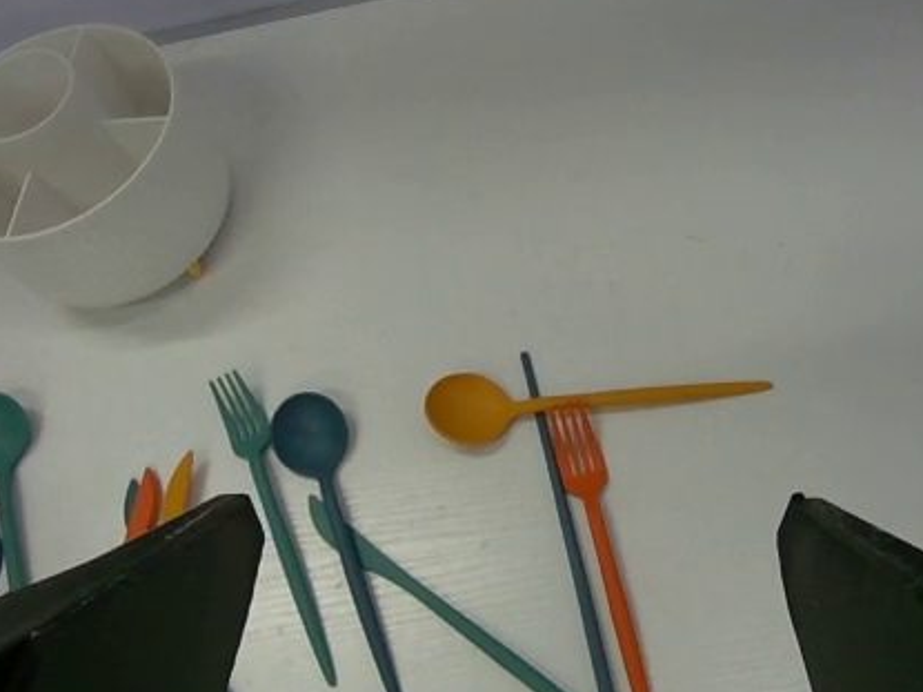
Say whether the arm needs to shift left or right to align with the orange fork at (x=577, y=446).
[a] right [b] left
-> [a] right
From the fingertips, how far forward (along the gripper axis) is the orange spoon at (x=472, y=412)?
[a] 4.6 inches [b] 8.1 inches [c] 1.5 inches [d] 2.6 inches
-> [b] 8.1 inches
What is the depth value of the orange fork at (x=577, y=446)?
[a] 9.1 inches [b] 4.8 inches [c] 17.4 inches
-> [c] 17.4 inches
lateral offset of the orange spoon at (x=472, y=412) from the gripper fingers?
[a] left: 0.9 inches [b] right: 0.9 inches
-> [a] left: 0.9 inches
